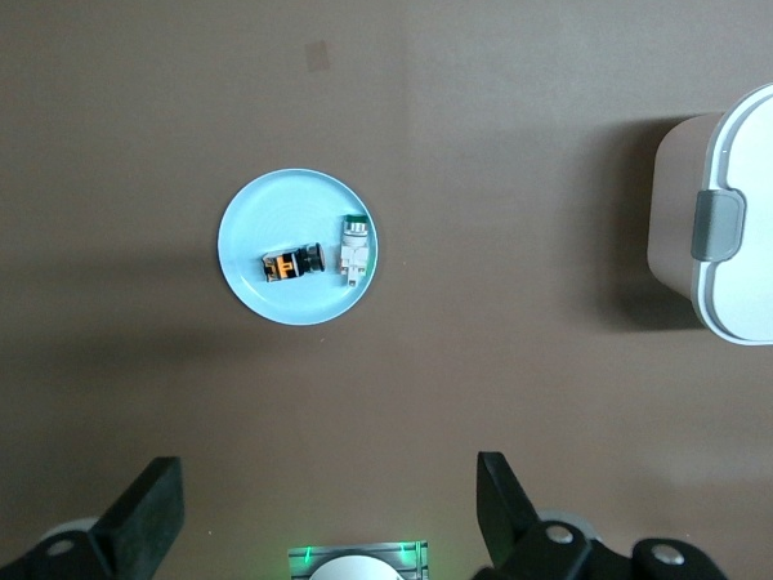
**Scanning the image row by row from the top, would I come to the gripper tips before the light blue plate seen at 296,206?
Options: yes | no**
no

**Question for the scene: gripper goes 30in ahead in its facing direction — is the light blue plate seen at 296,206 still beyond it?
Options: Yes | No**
No

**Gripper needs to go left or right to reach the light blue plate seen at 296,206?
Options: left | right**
left

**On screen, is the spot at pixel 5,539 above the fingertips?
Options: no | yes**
no

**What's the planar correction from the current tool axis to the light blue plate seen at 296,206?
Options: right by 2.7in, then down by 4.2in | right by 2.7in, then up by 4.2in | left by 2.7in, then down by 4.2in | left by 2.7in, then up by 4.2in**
left by 2.7in, then up by 4.2in

